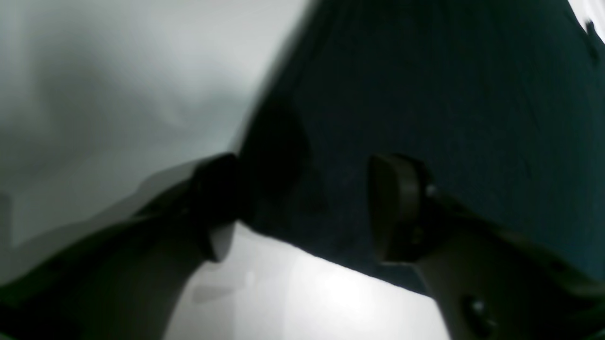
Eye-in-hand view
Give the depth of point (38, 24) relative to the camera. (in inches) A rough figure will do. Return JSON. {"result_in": 4}
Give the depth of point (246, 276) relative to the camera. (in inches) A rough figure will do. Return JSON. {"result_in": 5}
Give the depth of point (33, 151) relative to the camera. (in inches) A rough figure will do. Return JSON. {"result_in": 3}
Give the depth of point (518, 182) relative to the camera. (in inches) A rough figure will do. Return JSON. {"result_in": 9}
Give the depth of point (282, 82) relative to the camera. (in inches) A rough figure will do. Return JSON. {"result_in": 5}
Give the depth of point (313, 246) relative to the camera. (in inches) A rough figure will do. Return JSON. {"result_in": 5}
